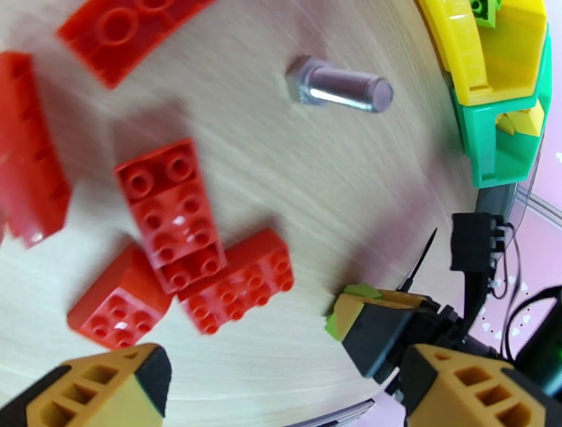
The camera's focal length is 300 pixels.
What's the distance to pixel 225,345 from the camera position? Approx. 7.8 in.
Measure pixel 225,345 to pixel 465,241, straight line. Approx. 7.2 in.
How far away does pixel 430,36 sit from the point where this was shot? Approx. 6.5 in.
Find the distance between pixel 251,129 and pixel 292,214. Approx. 2.3 in.
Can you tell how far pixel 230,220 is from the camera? Approx. 5.9 in.
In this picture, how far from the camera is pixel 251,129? Approx. 5.2 in.
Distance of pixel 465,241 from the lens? Approx. 6.8 in.
